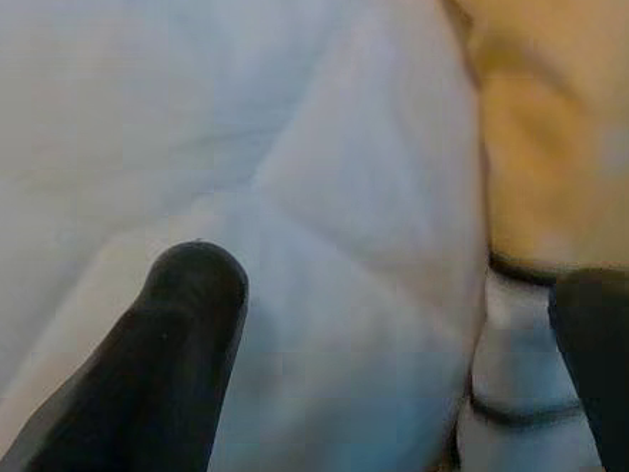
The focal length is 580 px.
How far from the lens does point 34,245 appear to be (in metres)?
0.119

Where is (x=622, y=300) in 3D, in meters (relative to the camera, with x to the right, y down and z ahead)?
(0.046, 0.010, 0.084)

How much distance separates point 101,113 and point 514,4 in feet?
0.321

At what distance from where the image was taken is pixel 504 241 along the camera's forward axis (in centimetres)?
14.0

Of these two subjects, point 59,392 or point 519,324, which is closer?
point 59,392

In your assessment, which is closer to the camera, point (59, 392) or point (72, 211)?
point (59, 392)

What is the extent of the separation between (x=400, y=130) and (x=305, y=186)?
1.10 inches

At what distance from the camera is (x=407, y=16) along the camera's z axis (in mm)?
149

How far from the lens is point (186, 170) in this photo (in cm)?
13.0

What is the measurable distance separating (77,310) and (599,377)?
0.097 metres

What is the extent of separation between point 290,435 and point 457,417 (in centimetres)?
5.2

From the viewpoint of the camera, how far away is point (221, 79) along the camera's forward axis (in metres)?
0.137

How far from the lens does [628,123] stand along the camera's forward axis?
121 mm

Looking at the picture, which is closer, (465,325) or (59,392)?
(59,392)

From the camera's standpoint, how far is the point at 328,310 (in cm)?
13.3

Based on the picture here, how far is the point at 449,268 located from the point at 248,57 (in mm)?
71

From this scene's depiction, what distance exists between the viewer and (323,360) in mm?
131

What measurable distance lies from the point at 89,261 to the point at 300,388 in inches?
2.06

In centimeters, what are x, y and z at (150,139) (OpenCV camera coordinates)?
(-3.6, -2.1, 13.0)

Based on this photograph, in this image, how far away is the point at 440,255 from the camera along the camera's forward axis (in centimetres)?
13.9

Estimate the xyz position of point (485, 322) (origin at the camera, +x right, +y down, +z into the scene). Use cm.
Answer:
(4.3, 2.2, 14.4)
